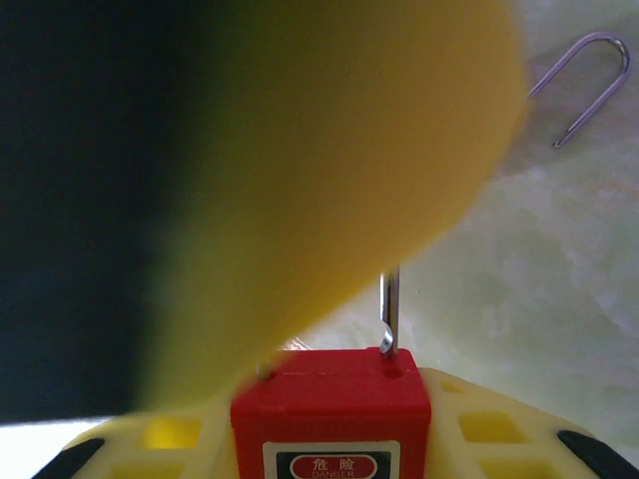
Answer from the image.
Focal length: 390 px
<question>Checking: how far is the point at (582, 28) from my camera right now?
[A] 10.6cm [B] 19.6cm</question>
<answer>[B]</answer>
<question>Depth to the point at (578, 336), please.
[A] 18.1cm [B] 9.2cm [C] 4.7cm</question>
<answer>[A]</answer>
<question>From the viewpoint of this shot, is the point at (204, 430) under 9cm away?
[A] Yes [B] No</question>
<answer>[A]</answer>
<question>How far off is the point at (451, 437) from the point at (480, 332)?
[A] 62.1cm [B] 14.6cm [C] 30.1cm</question>
<answer>[B]</answer>
<question>How far from the point at (308, 454) is the point at (351, 359)?
[A] 2.2cm [B] 3.4cm</question>
<answer>[A]</answer>
<question>What's the z-distance of the point at (480, 332) from the camera?
[A] 9.6cm [B] 19.5cm</question>
<answer>[B]</answer>
<question>Depth of the point at (451, 437) from the viewer?
[A] 3.9cm [B] 6.3cm</question>
<answer>[B]</answer>
